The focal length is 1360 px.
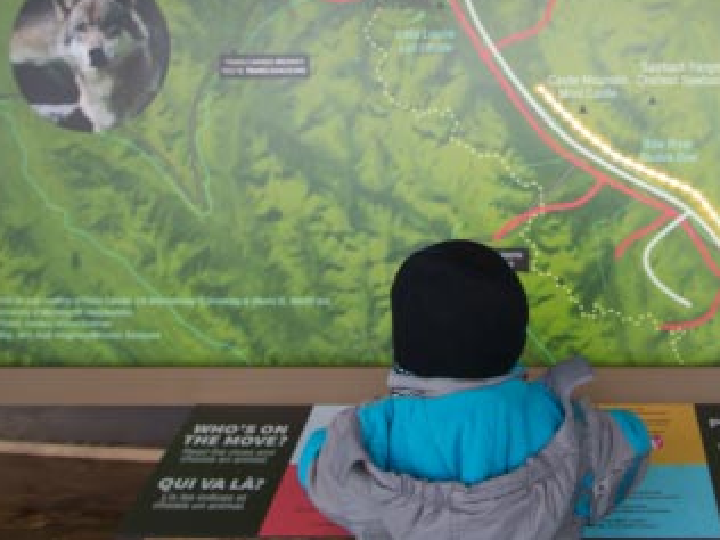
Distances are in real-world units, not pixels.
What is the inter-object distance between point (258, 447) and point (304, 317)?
12.3 inches

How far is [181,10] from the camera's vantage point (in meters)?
2.50

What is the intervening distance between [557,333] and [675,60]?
530 millimetres

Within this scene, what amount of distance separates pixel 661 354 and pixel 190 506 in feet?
2.80

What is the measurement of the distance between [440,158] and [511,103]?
0.52 ft

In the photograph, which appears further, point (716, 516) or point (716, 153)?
point (716, 153)

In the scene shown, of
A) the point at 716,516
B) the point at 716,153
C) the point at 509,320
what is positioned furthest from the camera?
the point at 716,153

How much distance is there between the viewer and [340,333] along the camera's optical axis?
249cm

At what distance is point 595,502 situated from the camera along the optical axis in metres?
1.70

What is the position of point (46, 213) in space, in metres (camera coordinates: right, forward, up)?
(-0.56, 2.56, 0.10)

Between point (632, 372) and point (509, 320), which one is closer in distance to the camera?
point (509, 320)

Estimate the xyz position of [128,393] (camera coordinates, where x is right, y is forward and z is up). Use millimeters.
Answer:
(-407, 2536, -219)

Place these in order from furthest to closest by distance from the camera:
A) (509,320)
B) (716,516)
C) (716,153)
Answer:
(716,153)
(716,516)
(509,320)

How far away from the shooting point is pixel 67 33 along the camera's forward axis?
8.31ft

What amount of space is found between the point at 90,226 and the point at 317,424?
1.90 feet

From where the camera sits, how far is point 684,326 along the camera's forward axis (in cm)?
238

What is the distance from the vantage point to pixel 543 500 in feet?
5.25

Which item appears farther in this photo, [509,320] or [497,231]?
[497,231]

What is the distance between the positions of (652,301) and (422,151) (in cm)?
49

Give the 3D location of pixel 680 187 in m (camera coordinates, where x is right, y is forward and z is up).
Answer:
(0.57, 2.37, 0.14)

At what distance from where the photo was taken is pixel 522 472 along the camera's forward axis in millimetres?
1602

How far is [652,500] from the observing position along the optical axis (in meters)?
2.04

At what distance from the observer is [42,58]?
2.55 metres
